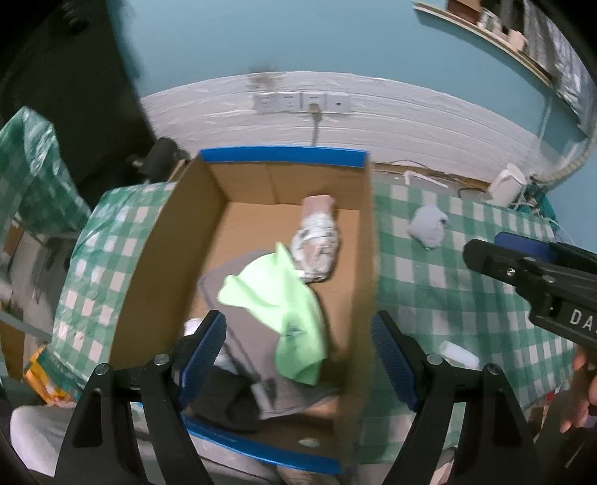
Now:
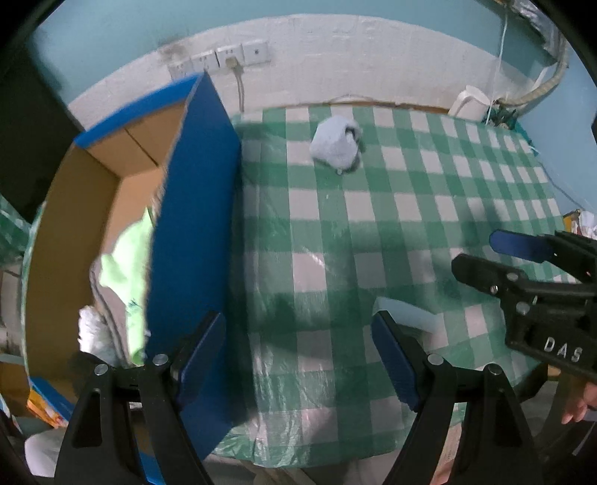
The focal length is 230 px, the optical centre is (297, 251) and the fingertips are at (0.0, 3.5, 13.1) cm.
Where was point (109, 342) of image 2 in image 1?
[228, 356]
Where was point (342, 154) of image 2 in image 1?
[434, 238]
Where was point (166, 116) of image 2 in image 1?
[317, 170]
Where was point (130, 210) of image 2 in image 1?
[250, 238]
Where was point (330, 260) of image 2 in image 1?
[419, 312]
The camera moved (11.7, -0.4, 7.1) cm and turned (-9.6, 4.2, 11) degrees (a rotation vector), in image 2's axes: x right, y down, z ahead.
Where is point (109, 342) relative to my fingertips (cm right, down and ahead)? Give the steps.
Match in image 1: (228, 356)
Lens distortion: too large to triangulate
Estimated depth ≈ 15.4 cm
Right of the camera ≈ -18.3 cm
Down from the camera ≈ 8.8 cm
Offset = (right, down, depth) - fingertips = (-18.3, 8.8, 15.4) - (0.0, 3.5, 13.1) = (-18.3, 5.3, 2.3) cm
Between the fingers? no
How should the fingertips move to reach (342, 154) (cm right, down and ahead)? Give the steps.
Match in image 1: (434, 238)
Lens distortion: too large to triangulate
Estimated depth ≈ 21.8 cm
Right of the camera ≈ 4.6 cm
Down from the camera ≈ -10.0 cm
Offset = (right, down, depth) - fingertips = (4.6, -10.0, 21.8) - (0.0, 3.5, 13.1) = (4.6, -13.5, 8.7) cm
Between the fingers? no
